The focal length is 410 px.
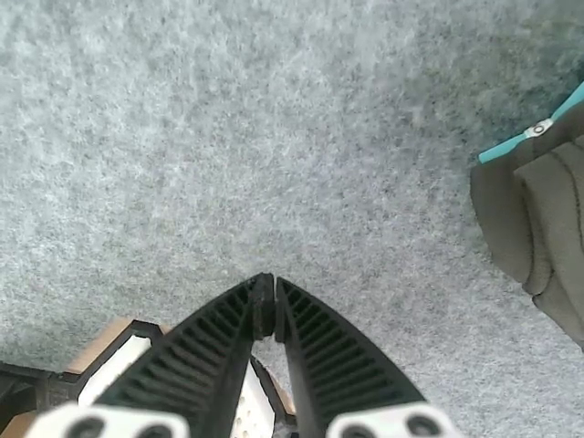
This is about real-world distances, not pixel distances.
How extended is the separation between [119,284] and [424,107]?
0.168 meters

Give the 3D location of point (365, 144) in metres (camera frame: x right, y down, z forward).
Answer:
(0.027, -0.032, 0.173)

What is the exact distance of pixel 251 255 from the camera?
0.200m

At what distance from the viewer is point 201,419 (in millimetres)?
78

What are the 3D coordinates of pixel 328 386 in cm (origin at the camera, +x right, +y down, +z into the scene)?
(0.6, 3.5, 8.8)

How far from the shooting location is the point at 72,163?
18.1 cm

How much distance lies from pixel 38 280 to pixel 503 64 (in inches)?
9.28

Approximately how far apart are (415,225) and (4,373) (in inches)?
9.56

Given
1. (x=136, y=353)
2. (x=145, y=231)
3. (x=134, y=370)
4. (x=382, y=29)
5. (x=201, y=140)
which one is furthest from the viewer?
(x=136, y=353)

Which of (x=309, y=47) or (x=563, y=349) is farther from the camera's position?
(x=563, y=349)

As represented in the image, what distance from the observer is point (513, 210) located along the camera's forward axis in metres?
0.153

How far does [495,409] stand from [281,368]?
0.129 m

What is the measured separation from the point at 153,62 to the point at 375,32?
0.282ft

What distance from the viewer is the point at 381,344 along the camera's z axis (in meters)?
0.223

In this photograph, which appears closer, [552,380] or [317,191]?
[317,191]

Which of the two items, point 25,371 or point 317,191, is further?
point 25,371

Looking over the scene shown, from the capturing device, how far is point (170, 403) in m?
0.080

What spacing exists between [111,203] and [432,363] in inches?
7.30

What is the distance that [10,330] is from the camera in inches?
8.93

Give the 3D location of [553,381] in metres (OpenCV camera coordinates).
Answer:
(0.142, 0.091, 0.231)

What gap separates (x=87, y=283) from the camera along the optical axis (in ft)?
0.691

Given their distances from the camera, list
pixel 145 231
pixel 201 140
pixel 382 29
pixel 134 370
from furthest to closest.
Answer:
pixel 145 231 → pixel 201 140 → pixel 382 29 → pixel 134 370

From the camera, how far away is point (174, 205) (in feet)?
0.620
